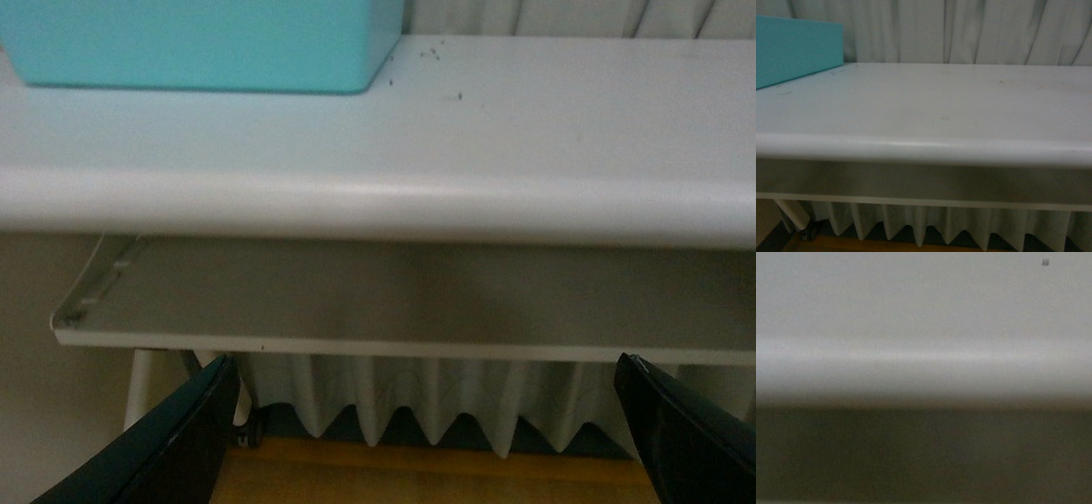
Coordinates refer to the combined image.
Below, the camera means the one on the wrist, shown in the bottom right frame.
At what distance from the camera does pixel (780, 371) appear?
Pixel (780, 371) sits about 27.0 centimetres away.
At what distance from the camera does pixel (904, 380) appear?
Pixel (904, 380) sits about 25.6 centimetres away.
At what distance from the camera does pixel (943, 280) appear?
Pixel (943, 280) sits about 37.1 centimetres away.
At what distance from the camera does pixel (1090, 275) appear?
Pixel (1090, 275) sits about 35.3 centimetres away.
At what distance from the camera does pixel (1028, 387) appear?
Pixel (1028, 387) sits about 24.4 centimetres away.
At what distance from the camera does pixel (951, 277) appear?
Pixel (951, 277) sits about 37.2 centimetres away.
